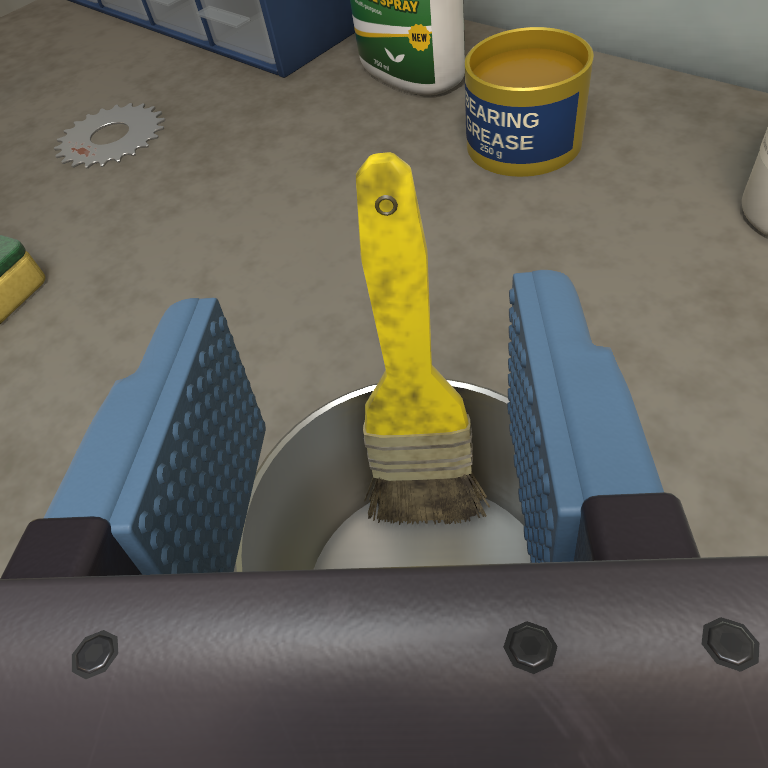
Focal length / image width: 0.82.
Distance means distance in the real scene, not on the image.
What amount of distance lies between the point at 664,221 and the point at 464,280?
0.420 feet

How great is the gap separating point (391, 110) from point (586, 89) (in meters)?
0.160

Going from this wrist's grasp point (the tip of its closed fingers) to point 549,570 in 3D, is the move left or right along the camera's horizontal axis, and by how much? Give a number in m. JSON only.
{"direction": "right", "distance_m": 0.019}

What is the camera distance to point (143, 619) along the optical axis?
0.066 m

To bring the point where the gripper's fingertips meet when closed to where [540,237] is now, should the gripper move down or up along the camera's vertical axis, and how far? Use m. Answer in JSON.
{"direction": "up", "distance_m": 0.085}

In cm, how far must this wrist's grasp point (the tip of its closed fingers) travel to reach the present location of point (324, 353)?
22.7

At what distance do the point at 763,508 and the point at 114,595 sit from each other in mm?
280

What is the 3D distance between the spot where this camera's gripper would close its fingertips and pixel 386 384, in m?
0.094

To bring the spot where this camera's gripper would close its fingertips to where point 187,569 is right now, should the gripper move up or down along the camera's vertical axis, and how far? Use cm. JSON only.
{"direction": "down", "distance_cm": 3.4}

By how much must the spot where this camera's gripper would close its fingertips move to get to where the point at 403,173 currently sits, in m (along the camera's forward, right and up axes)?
(0.038, 0.007, 0.051)

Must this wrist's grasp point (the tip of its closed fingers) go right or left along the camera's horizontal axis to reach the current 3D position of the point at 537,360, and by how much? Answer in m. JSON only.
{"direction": "right", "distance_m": 0.025}

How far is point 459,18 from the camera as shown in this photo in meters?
0.467

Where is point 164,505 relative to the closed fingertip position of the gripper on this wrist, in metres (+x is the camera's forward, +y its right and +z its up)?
(-0.038, -0.030, -0.023)

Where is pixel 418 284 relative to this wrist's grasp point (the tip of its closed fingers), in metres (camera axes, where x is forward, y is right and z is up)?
(0.062, 0.012, 0.025)

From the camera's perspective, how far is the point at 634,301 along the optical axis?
1.150ft

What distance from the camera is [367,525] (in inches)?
11.29

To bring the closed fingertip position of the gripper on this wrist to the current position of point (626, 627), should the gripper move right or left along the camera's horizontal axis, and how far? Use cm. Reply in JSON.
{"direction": "right", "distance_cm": 2.5}

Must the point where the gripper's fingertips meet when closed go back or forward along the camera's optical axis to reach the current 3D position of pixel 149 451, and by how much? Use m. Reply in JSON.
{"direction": "back", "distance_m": 0.037}

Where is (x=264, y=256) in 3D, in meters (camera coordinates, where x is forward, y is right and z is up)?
(0.413, -0.078, 0.083)

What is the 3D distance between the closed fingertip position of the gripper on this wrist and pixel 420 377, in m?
0.091
